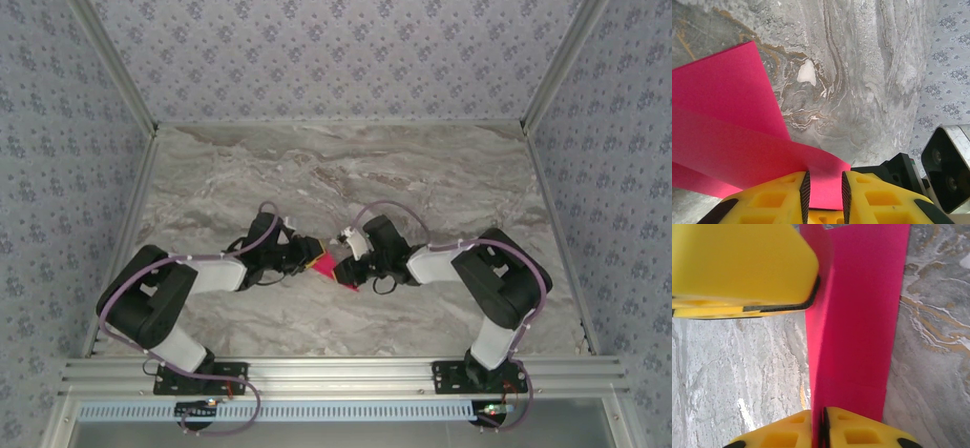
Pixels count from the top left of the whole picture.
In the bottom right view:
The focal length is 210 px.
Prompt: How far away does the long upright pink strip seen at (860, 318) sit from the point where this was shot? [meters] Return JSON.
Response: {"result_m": 0.109}

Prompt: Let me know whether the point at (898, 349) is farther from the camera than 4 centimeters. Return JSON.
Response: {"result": true}

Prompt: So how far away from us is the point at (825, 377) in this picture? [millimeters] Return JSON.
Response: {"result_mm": 109}

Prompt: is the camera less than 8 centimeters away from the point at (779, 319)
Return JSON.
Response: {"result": false}

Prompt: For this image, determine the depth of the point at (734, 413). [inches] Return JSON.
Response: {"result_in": 5.9}

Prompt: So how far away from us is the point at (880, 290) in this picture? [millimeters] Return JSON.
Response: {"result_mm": 107}

